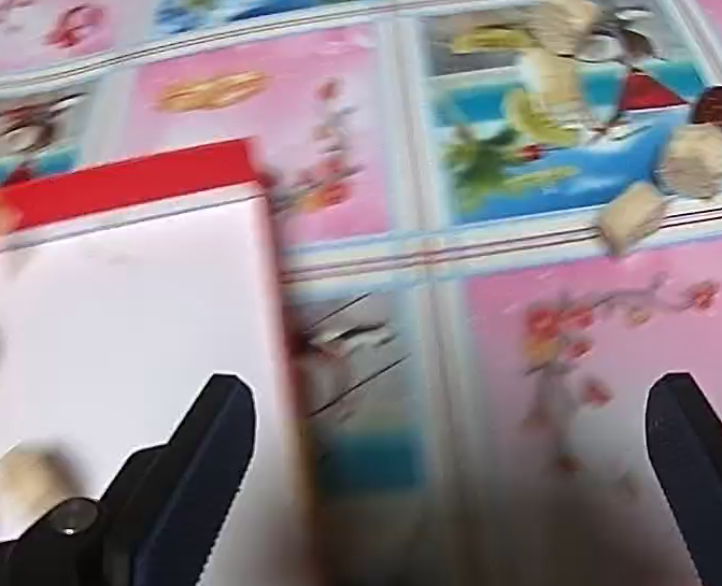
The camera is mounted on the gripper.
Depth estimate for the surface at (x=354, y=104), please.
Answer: 27.4 cm.
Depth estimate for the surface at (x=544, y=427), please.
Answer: 18.9 cm.
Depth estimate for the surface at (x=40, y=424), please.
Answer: 20.5 cm.
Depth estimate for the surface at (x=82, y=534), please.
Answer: 7.4 cm.
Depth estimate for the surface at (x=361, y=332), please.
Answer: 21.7 cm.
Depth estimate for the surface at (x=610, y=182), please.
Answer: 23.2 cm.
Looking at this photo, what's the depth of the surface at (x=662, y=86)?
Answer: 25.4 cm.
